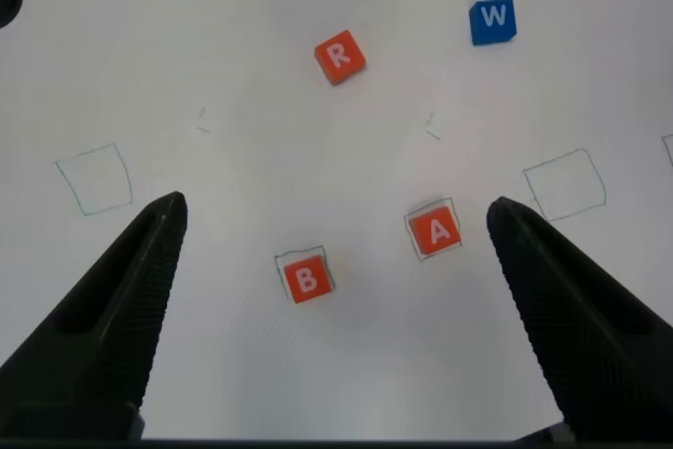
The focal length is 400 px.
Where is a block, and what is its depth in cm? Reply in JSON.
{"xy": [339, 55], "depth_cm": 31.0}
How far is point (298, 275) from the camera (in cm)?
30.8
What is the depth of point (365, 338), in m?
0.323
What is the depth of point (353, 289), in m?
0.324
